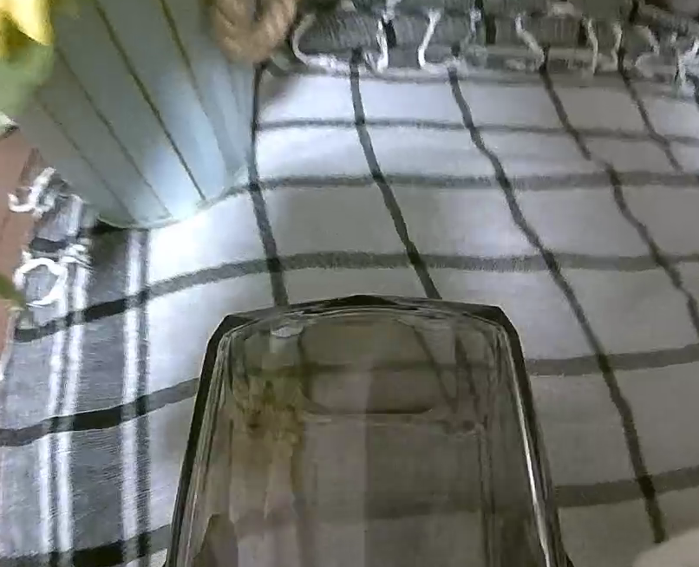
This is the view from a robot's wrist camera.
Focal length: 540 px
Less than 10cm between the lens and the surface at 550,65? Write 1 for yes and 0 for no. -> 0
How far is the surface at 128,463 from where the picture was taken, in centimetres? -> I'd estimate 17.4cm.
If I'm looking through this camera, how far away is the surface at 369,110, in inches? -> Looks like 11.6in.
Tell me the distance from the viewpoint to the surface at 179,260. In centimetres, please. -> It's roughly 23.2cm from the lens.
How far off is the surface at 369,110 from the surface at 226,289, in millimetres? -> approx 140mm
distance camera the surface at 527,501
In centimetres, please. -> It's roughly 8.1cm from the lens.
